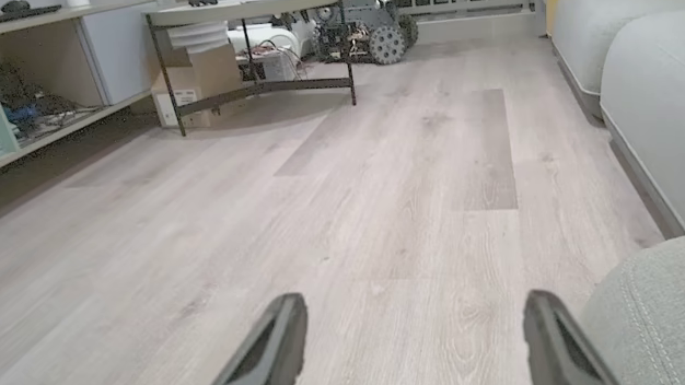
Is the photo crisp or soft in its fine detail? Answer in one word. Soft
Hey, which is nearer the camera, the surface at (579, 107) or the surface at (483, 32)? The surface at (579, 107)
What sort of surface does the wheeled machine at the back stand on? It stands on a pale floor of wood-look planks.
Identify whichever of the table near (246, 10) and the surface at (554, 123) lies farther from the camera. The table near (246, 10)
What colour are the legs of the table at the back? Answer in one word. Black
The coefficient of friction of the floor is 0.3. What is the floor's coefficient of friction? It is 0.3.
